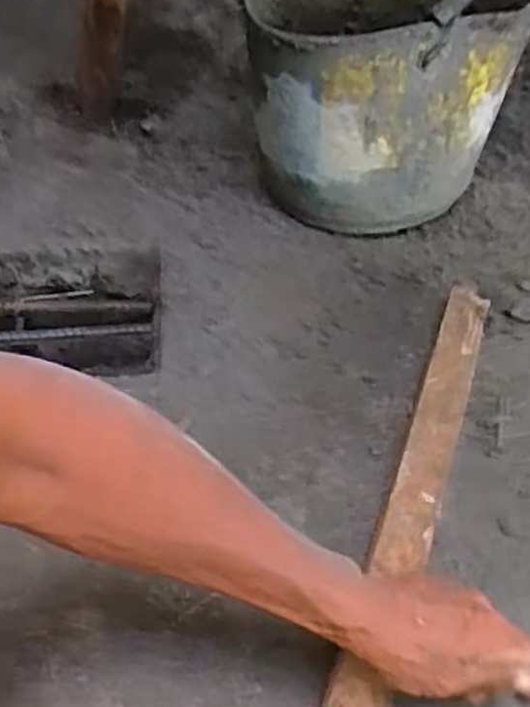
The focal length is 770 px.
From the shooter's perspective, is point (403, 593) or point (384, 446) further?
point (384, 446)

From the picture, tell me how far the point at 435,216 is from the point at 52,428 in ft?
2.447

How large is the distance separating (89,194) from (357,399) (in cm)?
43.0

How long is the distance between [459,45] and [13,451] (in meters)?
0.700

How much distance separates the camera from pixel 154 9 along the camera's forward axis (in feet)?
4.022

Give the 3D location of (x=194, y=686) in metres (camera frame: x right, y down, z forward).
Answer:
(-0.054, 0.254, 0.563)

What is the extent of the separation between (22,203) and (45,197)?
0.030m

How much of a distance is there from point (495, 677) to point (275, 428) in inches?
13.56

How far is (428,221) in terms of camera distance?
989 millimetres

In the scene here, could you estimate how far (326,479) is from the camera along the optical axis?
71.0 cm

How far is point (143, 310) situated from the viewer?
0.922m

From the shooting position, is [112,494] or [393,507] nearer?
[112,494]

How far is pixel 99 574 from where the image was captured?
621mm

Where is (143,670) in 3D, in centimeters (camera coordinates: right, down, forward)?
(-9.4, 24.6, 56.9)

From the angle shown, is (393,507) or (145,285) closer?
(393,507)

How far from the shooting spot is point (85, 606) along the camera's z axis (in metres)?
0.602

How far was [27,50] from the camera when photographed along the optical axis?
1.237 meters

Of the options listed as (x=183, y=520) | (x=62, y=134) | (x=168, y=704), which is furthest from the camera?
(x=62, y=134)

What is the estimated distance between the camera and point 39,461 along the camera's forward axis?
1.092ft

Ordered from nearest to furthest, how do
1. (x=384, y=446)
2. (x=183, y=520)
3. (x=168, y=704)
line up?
(x=183, y=520) < (x=168, y=704) < (x=384, y=446)

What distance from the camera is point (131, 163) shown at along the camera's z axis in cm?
98.2

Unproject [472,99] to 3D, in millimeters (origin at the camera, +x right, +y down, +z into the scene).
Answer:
(216, -263, 868)
